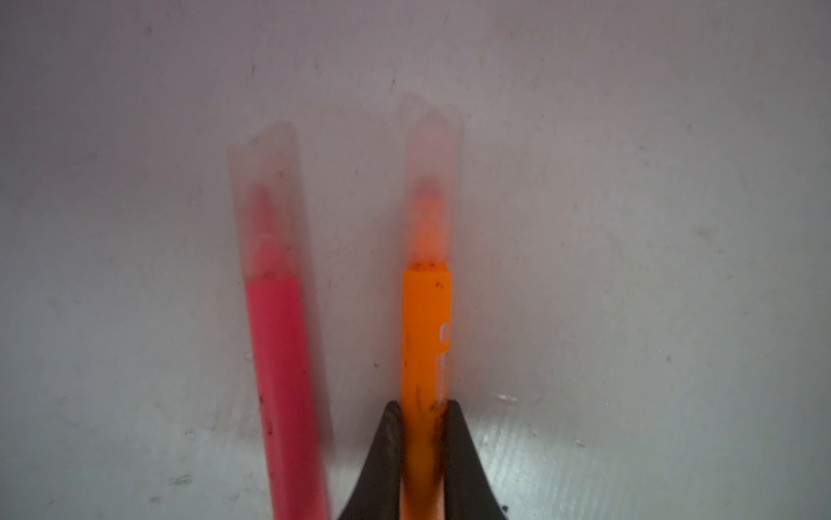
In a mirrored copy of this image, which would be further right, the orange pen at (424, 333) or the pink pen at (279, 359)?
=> the pink pen
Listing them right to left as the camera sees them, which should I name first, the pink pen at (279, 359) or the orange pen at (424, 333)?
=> the orange pen
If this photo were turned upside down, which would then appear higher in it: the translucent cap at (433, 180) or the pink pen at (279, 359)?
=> the pink pen
